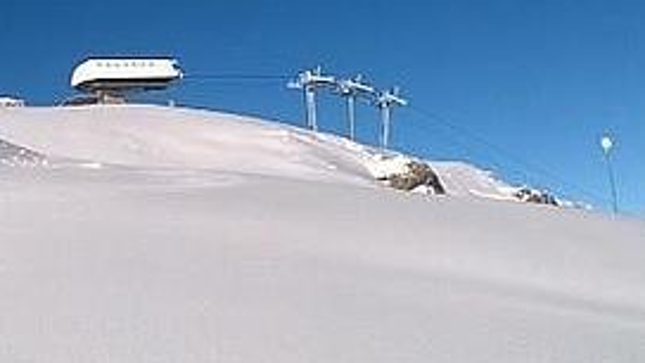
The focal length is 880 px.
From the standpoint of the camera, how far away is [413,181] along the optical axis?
30848 millimetres

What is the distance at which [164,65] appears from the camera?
156 feet

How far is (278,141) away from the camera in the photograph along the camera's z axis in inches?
1419

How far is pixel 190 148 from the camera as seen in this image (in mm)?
32811

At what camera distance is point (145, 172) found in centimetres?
1361

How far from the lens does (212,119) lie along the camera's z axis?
39.5 metres
